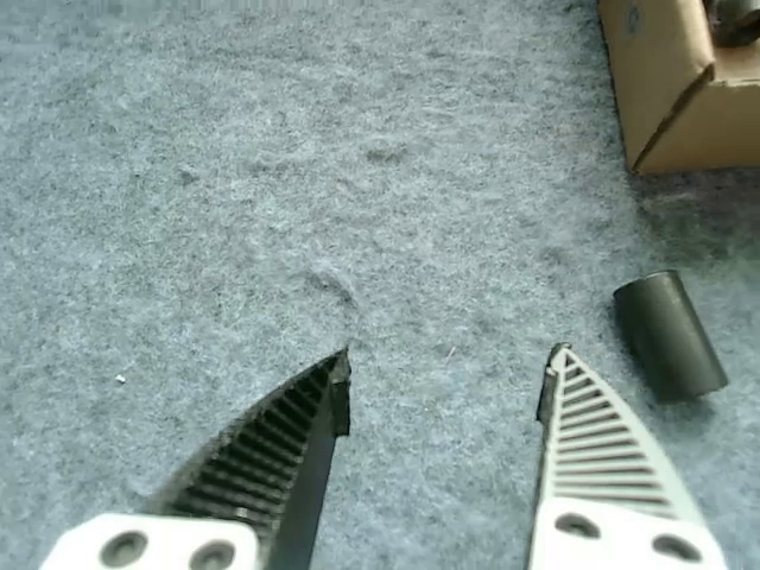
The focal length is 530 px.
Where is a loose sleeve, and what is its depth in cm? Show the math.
Pixel: (669, 335)
Endpoints: (638, 280), (694, 398)
Size in pixels = sqrt((694 - 638)**2 + (398 - 280)**2) = 131 px
Actual size ~ 3.3 cm
Distance = focal length * actual size / size in pixels = 530 * 3.3 / 131 = 13.4 cm
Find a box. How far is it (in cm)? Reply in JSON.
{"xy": [671, 88], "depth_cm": 13.4}
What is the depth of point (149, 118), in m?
0.202
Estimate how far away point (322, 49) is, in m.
0.200
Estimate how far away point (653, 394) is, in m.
0.153
